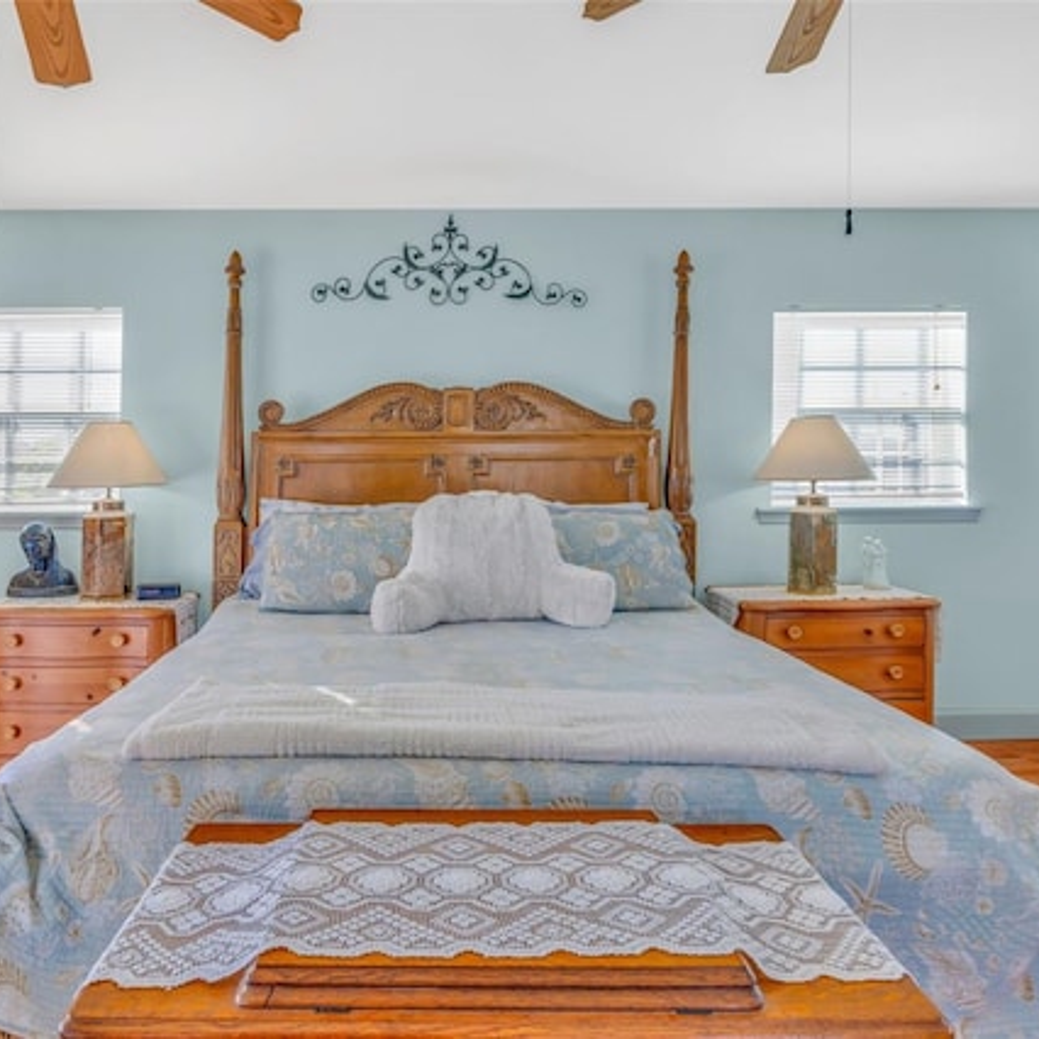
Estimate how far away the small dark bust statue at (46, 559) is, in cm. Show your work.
Opposite edges: (42, 522), (42, 598)
True span ≈ 29.8 cm
Span in the image = 598 - 522 = 76 px
Focal length ≈ 830 px
Depth = focal length * true span / span in the image = 830 * 29.8 / 76 = 325.4 cm
